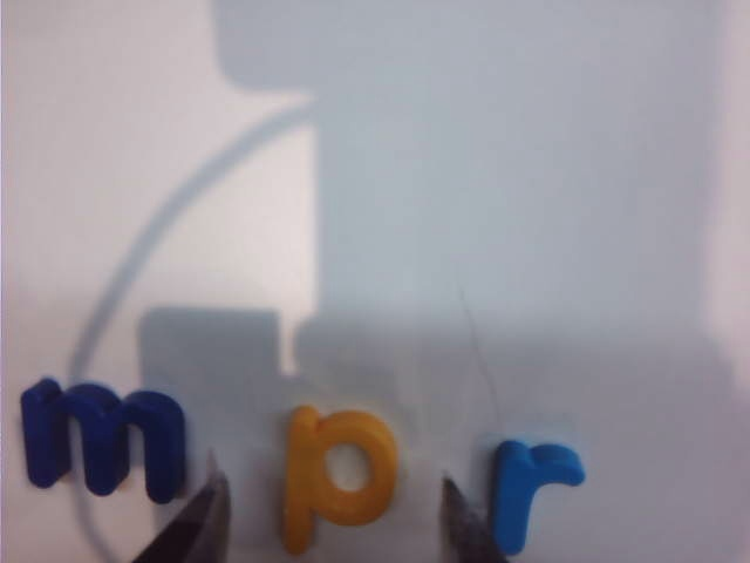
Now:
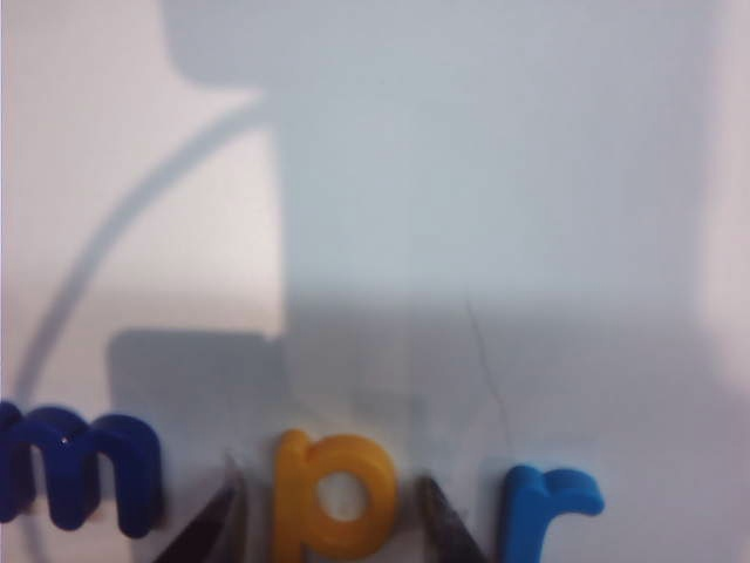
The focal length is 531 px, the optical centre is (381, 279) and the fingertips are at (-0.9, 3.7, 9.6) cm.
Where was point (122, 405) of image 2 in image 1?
[151, 382]
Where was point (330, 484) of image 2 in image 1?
[337, 455]
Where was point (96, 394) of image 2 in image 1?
[129, 373]
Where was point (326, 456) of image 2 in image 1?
[334, 429]
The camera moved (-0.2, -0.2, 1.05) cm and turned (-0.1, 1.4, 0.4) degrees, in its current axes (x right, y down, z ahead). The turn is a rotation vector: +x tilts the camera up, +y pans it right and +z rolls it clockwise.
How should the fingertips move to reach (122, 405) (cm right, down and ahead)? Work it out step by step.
Match in image 1: (151, 382)
Lens distortion: small
With the camera's turn undone = (151, 382) rotated by (0.1, -1.4, -0.4) degrees = (136, 384)
Parallax in y = 384 − 405 = -21 px
Pixels from centre = 384 − 279 = 105 px
Depth = (focal length × move down − pixels from centre × move ahead) ÷ parallax = (531 × (-0.2) − 105 × 1.05) ÷ (-21) = (-106.2 − 110.25) ÷ (-21) = -216.45 ÷ (-21) = 10.3 cm
Right of the camera = (x − centre x) × depth ÷ focal length = (122 − 381) × 10.3 ÷ 531 = -5.0 cm
Down from the camera = (y − centre y) × depth ÷ focal length = (405 − 279) × 10.3 ÷ 531 = 2.4 cm
From the fingertips = (right, down, depth) − fingertips = (-5.0, 2.4, 10.3) − (-0.9, 3.7, 9.6) = (-4.1, -1.3, 0.7) cm
Between the fingers? maybe
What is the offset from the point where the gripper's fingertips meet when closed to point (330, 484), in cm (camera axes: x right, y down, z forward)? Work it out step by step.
Match in image 1: (337, 455)
Lens distortion: small
With the camera's turn undone = (337, 455) rotated by (0.1, -1.4, -0.4) degrees = (325, 455)
Parallax in y = 455 − 484 = -29 px
Pixels from centre = 455 − 279 = 176 px
Depth = (focal length × move down − pixels from centre × move ahead) ÷ parallax = (531 × (-0.2) − 176 × 1.05) ÷ (-29) = (-106.2 − 184.8) ÷ (-29) = -291 ÷ (-29) = 10.0 cm
Right of the camera = (x − centre x) × depth ÷ focal length = (330 − 381) × 10.0 ÷ 531 = -1.0 cm
Down from the camera = (y − centre y) × depth ÷ focal length = (484 − 279) × 10.0 ÷ 531 = 3.9 cm
From the fingertips = (right, down, depth) − fingertips = (-1.0, 3.9, 10.0) − (-0.9, 3.7, 9.6) = (-0.1, 0.2, 0.4) cm
Between the fingers? yes
